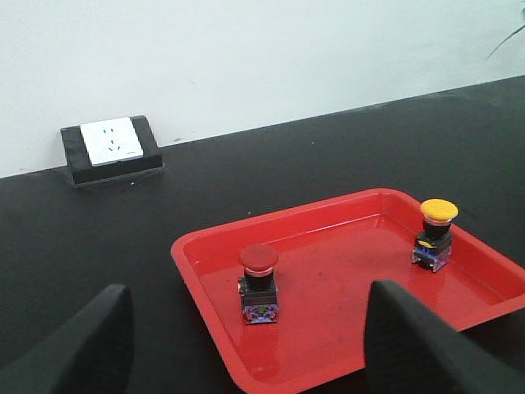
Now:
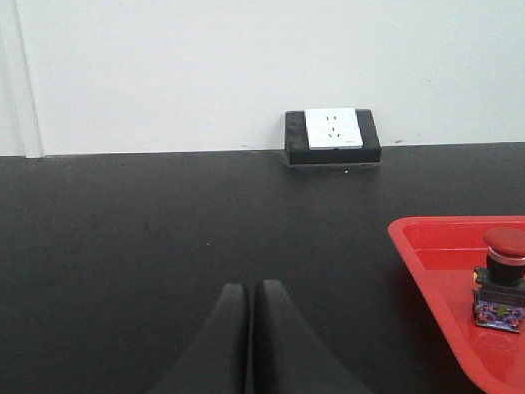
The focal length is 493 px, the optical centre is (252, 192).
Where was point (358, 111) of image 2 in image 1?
[133, 119]
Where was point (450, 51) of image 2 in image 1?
[206, 54]
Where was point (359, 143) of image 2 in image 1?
[139, 152]
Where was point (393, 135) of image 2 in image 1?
[171, 134]
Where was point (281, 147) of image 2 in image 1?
[63, 164]
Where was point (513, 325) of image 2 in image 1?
[271, 317]
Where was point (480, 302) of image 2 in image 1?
[245, 307]
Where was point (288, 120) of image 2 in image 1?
[65, 138]
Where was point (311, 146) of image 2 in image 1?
[93, 163]
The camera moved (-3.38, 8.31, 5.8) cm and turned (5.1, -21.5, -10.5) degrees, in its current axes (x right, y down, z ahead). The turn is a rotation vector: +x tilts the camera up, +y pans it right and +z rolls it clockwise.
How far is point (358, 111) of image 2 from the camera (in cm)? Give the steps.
In image 1: (133, 119)
Lens distortion: small
Corrected for the turn = (133, 119) rotated by (-5.1, 21.5, 10.5) degrees = (331, 161)
Shift in y = 161 − 111 = 50 px
Pixels from centre = 161 − 192 = -31 px
Depth = (focal length × move down − pixels from centre × move ahead) ÷ shift = (493 × 8.31 − (-31) × 5.8) ÷ 50 = (4096.83 − (-179.8)) ÷ 50 = 4276.63 ÷ 50 = 85.5 cm
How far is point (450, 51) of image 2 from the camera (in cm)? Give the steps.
In image 1: (206, 54)
Lens distortion: small
Corrected for the turn = (206, 54) rotated by (-5.1, 21.5, 10.5) degrees = (416, 107)
Shift in y = 107 − 51 = 56 px
Pixels from centre = 107 − 192 = -85 px
Depth = (focal length × move down − pixels from centre × move ahead) ÷ shift = (493 × 8.31 − (-85) × 5.8) ÷ 56 = (4096.83 − (-493)) ÷ 56 = 4589.83 ÷ 56 = 82.0 cm
